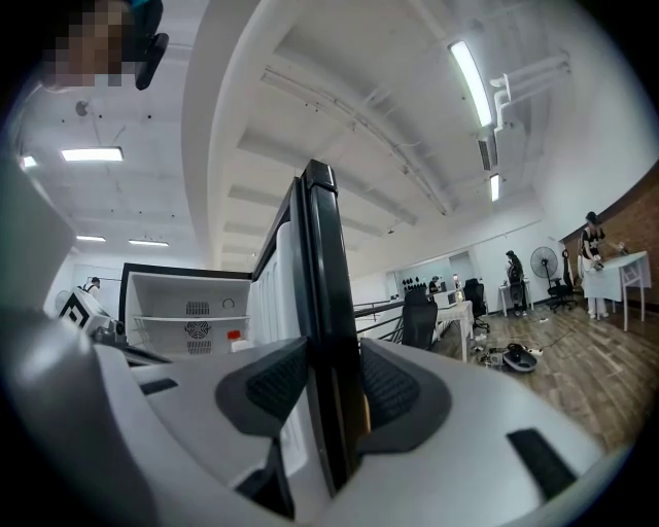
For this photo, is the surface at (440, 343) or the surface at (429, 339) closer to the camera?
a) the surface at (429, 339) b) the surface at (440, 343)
a
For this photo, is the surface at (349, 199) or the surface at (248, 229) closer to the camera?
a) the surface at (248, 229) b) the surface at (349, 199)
b
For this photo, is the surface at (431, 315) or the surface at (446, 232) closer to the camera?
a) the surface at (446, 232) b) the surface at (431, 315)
b
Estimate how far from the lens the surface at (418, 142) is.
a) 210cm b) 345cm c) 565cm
a
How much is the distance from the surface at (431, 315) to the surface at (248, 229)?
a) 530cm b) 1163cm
a
